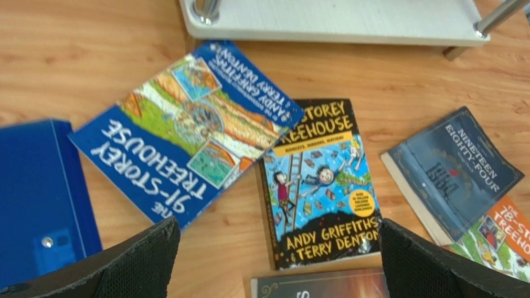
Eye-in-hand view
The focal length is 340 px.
- If the blue cartoon book @ (173, 142) drifted to the left in the image and the dark blue-grey book @ (453, 174) didn't move, would the two get closer horizontally?
- No
- Suppose the image is mirrored across its horizontal midline. Is the dark blue-grey book @ (453, 174) then left or right of centre?
- Right
